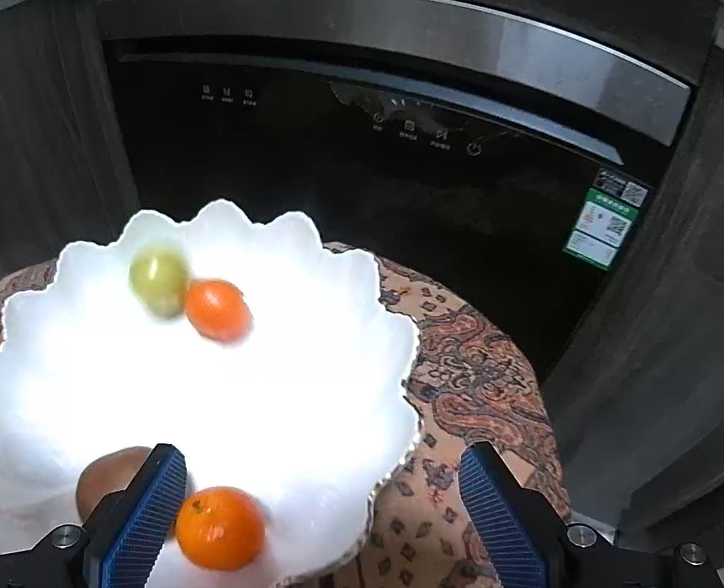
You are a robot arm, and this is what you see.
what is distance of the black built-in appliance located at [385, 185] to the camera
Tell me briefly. Approximately 39.4 cm.
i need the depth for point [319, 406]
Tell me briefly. It's roughly 26.8 cm from the lens.
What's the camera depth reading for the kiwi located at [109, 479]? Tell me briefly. The camera is 17.6 cm from the kiwi located at [109, 479].
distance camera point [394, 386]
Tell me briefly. Looks like 23.3 cm.
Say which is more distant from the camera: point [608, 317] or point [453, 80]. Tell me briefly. point [608, 317]
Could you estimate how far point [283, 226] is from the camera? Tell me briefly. 30.7 cm from the camera.
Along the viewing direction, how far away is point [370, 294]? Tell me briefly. It's 27.4 cm away.
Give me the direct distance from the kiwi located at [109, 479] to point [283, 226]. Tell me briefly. Roughly 20.5 cm in a straight line.
